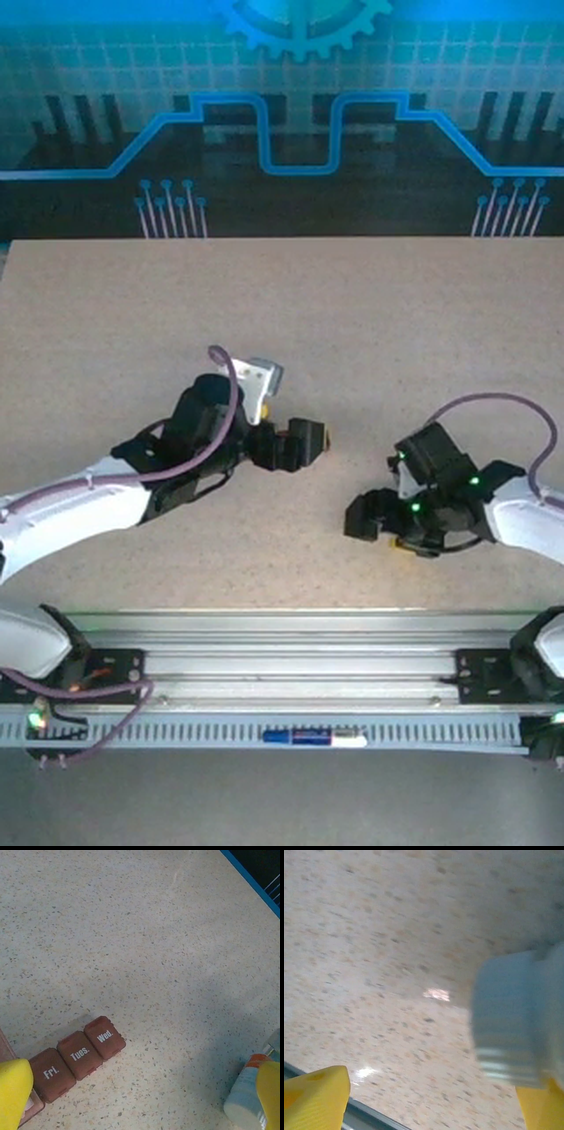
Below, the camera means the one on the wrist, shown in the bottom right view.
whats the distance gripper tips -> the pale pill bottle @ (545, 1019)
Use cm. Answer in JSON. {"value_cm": 5.5}
